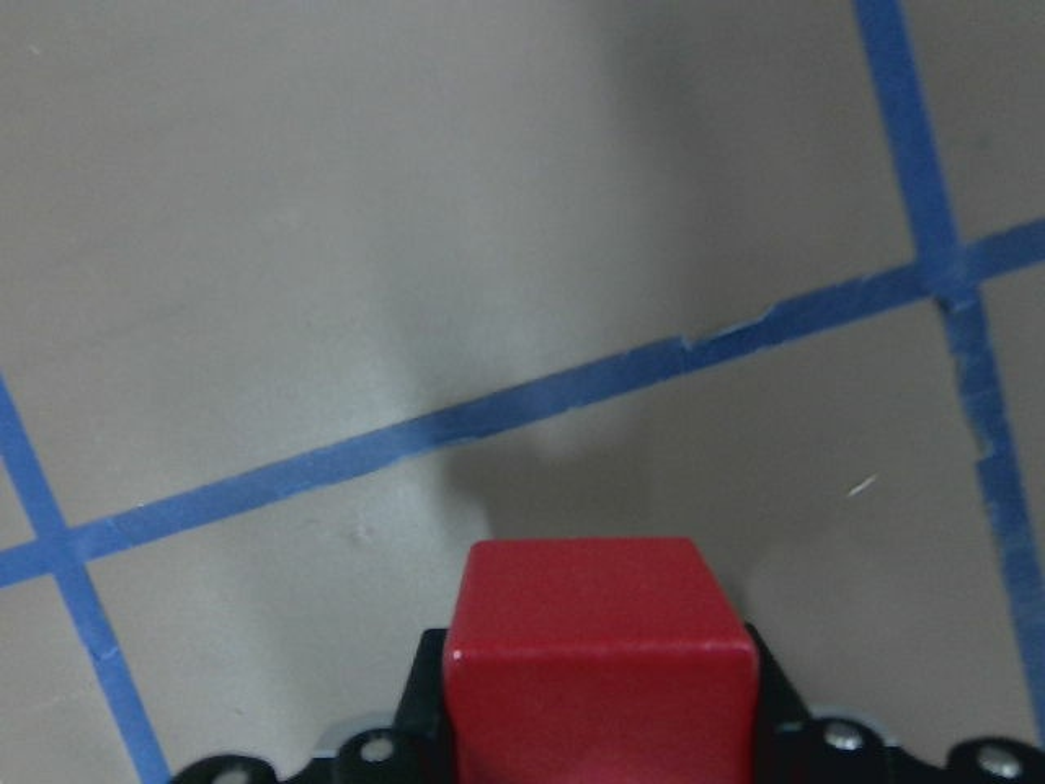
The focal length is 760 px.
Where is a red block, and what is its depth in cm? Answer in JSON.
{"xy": [600, 665], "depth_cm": 12.4}
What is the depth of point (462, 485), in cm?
19.6
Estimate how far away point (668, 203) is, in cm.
18.2
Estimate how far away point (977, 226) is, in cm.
17.7
